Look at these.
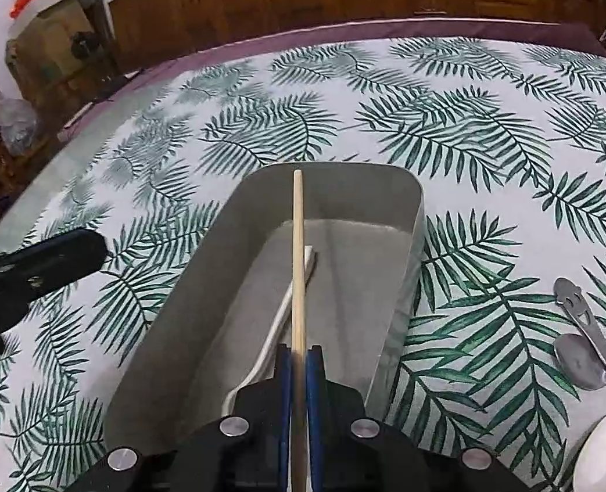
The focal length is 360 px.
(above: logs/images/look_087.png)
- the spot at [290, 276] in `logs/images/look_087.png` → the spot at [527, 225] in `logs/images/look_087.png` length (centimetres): 17
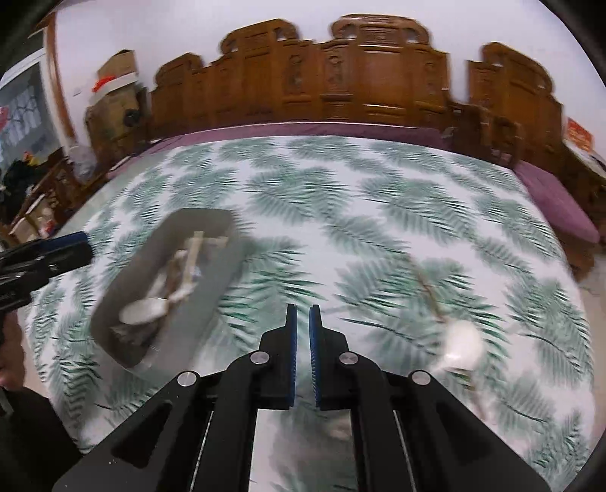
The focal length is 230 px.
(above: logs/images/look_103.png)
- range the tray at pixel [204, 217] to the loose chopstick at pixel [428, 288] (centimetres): 29
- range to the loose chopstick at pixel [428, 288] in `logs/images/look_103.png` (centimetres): 23
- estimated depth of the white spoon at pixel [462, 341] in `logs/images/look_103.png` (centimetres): 16
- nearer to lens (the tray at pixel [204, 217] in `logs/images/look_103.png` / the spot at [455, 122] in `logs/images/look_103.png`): tray at pixel [204, 217] in `logs/images/look_103.png`
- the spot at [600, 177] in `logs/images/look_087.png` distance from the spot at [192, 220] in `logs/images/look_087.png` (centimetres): 37
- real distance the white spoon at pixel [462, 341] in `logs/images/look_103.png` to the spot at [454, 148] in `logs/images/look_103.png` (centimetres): 90
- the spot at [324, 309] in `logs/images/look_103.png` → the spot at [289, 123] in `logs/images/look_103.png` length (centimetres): 117
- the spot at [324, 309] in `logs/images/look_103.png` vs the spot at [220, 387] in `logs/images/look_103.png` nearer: spot at [220, 387] in `logs/images/look_103.png`
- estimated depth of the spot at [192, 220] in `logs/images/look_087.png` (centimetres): 32
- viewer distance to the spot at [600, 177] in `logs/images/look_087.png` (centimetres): 22
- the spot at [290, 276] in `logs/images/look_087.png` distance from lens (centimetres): 24
